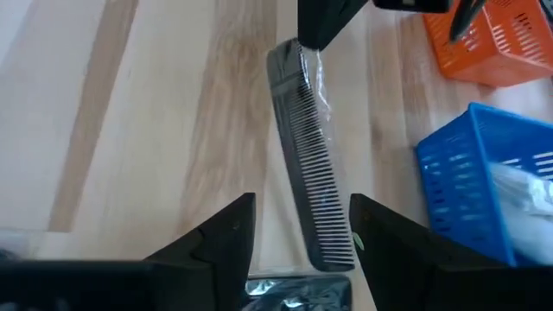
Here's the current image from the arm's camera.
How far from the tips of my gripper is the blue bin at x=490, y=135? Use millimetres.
The gap from the gripper tips to the blue bin is around 212 mm.

